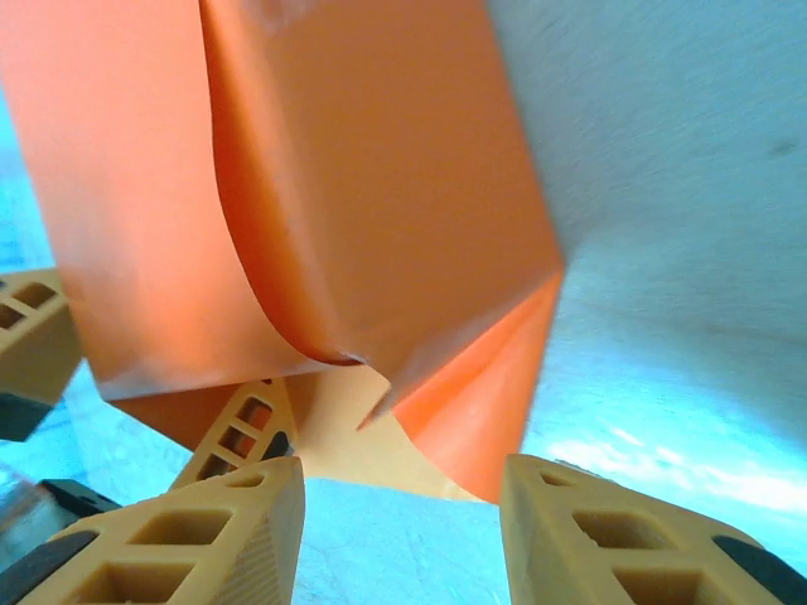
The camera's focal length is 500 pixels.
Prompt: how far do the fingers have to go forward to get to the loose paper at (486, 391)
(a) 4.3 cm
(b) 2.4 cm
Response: (a)

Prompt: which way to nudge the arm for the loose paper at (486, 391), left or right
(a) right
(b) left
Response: (a)

